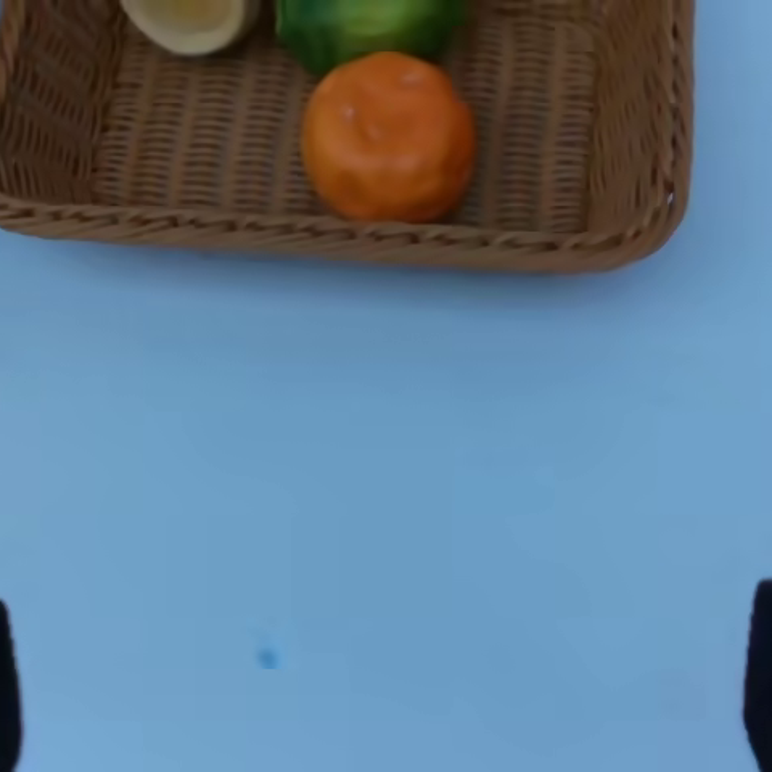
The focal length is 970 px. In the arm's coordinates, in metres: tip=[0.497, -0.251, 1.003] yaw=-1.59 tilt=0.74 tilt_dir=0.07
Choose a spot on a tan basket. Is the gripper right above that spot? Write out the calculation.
Tan basket: at (108, 137)
Spot straight below the gripper: (414, 710)
Error right in the image ≈ -0.139 m
Error up in the image ≈ 0.265 m
Image right, in the arm's axes = (cos(yaw), sin(yaw)) = (cos(-1.59), sin(-1.59)) = (-0.019, -1.000)
Image up, in the arm's axes = (-sin(yaw), cos(yaw)) = (1.000, -0.019)
Move = error right × image right + error up × image up = -0.139 × (-0.019, -1.000) + 0.265 × (1.000, -0.019) = (0.268, 0.134) m
Goal = tip + move = (0.497, -0.251) + (0.268, 0.134) = (0.765, -0.117) m
Length of the move = √(0.268² + 0.134²) = 0.300 m
Lined up (within 0.02 m)? 0.300 ≥ 0.02, so no
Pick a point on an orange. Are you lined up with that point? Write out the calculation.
Orange: at (386, 121)
Spot straight below the gripper: (414, 710)
Error right in the image ≈ -0.003 m
Error up in the image ≈ 0.227 m
Image right, in the arm's axes = (cos(yaw), sin(yaw)) = (cos(-1.59), sin(-1.59)) = (-0.019, -1.000)
Image up, in the arm's axes = (-sin(yaw), cos(yaw)) = (1.000, -0.019)
Move = error right × image right + error up × image up = -0.003 × (-0.019, -1.000) + 0.227 × (1.000, -0.019) = (0.227, -0.001) m
Goal = tip + move = (0.497, -0.251) + (0.227, -0.001) = (0.724, -0.252) m
Length of the move = √(0.227² + (-0.001)²) = 0.227 m
Lined up (within 0.02 m)? 0.227 ≥ 0.02, so no
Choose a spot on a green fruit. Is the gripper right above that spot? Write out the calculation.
Green fruit: at (328, 32)
Spot straight below the gripper: (414, 710)
Error right in the image ≈ -0.027 m
Error up in the image ≈ 0.276 m
Image right, in the arm's axes = (cos(yaw), sin(yaw)) = (cos(-1.59), sin(-1.59)) = (-0.019, -1.000)
Image up, in the arm's axes = (-sin(yaw), cos(yaw)) = (1.000, -0.019)
Move = error right × image right + error up × image up = -0.027 × (-0.019, -1.000) + 0.276 × (1.000, -0.019) = (0.277, 0.022) m
Goal = tip + move = (0.497, -0.251) + (0.277, 0.022) = (0.774, -0.229) m
Length of the move = √(0.277² + 0.022²) = 0.278 m
Lined up (within 0.02 m)? 0.278 ≥ 0.02, so no
